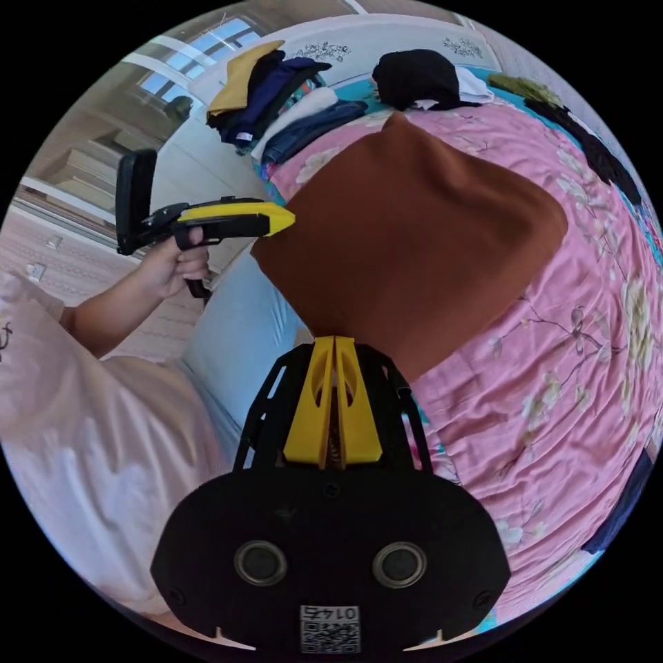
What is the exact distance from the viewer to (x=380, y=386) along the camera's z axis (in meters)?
0.083

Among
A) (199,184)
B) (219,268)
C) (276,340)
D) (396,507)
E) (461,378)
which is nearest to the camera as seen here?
(396,507)

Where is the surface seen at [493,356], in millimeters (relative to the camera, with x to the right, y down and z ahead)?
(169, 18, 158)

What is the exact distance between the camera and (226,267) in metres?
1.364

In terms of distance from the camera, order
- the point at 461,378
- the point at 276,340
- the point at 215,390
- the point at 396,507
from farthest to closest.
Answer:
the point at 276,340, the point at 215,390, the point at 461,378, the point at 396,507

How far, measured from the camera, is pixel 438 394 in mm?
186

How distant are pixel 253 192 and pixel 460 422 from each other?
1.392 metres

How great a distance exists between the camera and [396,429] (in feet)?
0.214

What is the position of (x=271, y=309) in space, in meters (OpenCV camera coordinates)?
(-0.099, -0.048, 0.321)

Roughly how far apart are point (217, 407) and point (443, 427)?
0.289 meters

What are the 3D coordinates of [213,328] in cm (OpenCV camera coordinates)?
(-18.7, -1.6, 28.2)

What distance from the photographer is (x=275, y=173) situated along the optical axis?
406mm

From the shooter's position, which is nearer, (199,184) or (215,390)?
(215,390)

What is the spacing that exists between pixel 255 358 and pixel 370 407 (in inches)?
9.97

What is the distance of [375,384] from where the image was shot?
0.084 metres

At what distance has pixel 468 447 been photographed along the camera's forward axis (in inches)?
6.48

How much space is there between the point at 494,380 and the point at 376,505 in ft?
0.644

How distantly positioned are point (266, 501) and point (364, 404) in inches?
1.98

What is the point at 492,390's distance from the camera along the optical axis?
15.6 centimetres

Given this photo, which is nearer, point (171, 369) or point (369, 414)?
point (369, 414)

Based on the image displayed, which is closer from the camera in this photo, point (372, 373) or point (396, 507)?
point (396, 507)

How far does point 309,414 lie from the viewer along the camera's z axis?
0.236 ft

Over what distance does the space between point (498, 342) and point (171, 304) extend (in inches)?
60.27
